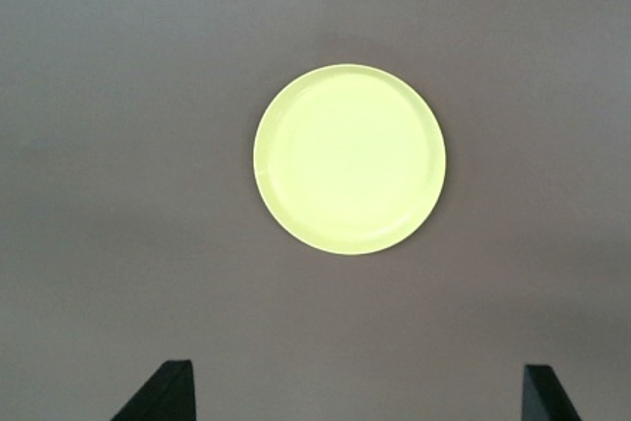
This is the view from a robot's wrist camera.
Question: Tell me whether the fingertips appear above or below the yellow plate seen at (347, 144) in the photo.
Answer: below

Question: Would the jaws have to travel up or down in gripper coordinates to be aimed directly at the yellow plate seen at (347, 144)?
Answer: up

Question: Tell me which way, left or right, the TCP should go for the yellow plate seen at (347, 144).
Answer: left

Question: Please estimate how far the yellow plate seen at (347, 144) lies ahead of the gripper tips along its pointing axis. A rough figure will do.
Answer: 15 in

